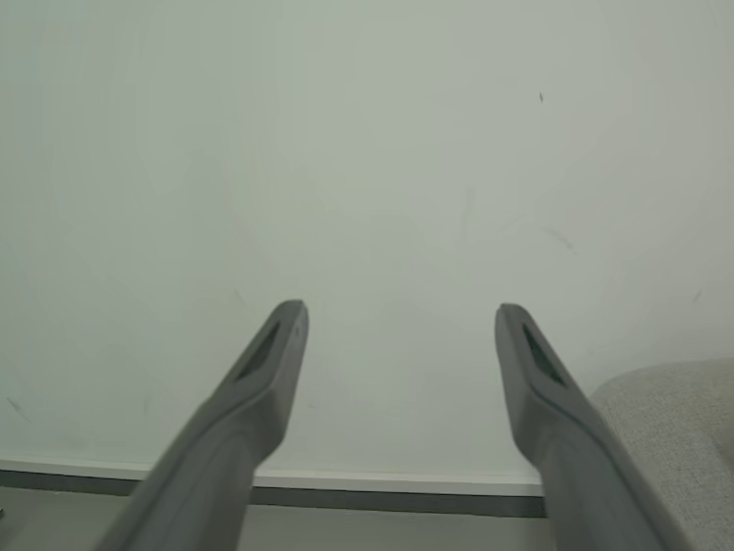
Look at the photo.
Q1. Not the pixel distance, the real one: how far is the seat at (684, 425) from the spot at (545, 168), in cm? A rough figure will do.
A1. 31 centimetres

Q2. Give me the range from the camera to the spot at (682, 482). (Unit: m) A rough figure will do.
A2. 0.31 metres

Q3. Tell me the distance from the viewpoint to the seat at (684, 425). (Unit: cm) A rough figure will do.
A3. 35 centimetres

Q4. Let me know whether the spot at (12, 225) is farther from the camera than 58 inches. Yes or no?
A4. no

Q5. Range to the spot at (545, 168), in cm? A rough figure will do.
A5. 54 centimetres

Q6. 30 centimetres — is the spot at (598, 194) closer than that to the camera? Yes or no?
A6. no

